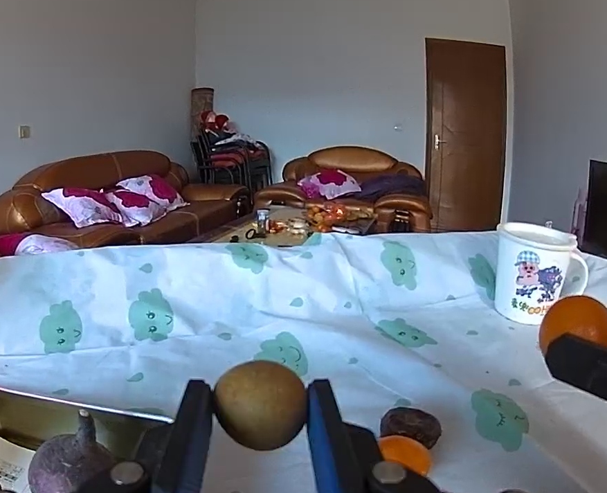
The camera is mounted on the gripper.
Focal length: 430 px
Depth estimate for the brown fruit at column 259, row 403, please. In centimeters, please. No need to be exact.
Approximately 11 centimeters.
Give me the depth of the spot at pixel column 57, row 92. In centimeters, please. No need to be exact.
It's 267 centimeters away.
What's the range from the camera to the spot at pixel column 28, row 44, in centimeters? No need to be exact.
It's about 231 centimeters away.
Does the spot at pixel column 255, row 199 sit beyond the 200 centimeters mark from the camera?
Yes
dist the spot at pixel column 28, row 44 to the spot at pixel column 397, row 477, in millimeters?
They're about 3329 millimeters apart.
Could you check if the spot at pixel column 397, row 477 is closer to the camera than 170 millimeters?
Yes
